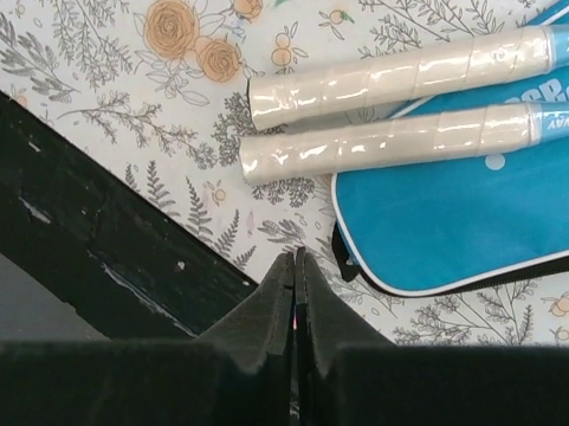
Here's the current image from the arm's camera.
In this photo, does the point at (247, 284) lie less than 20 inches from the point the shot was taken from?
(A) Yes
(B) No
A
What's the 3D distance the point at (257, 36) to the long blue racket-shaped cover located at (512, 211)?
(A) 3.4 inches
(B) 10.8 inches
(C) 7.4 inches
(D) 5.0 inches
C
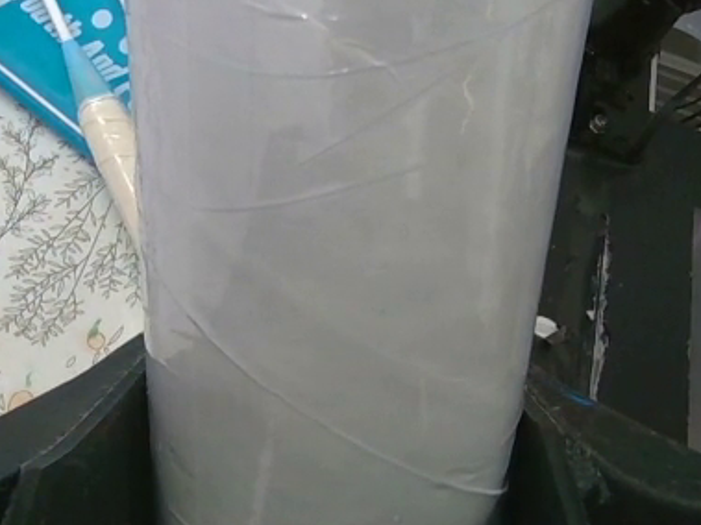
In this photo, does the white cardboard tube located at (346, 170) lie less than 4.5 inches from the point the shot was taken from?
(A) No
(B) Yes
B
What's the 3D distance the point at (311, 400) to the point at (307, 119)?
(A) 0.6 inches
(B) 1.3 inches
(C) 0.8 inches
B
